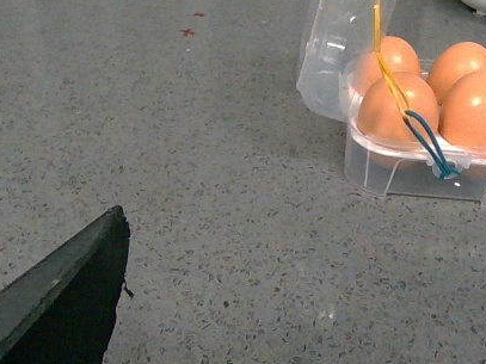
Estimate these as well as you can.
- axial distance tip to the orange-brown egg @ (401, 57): 17.6 centimetres
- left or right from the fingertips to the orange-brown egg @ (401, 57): right
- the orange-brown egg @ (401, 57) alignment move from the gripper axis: 6.1 centimetres right; 3.3 centimetres down
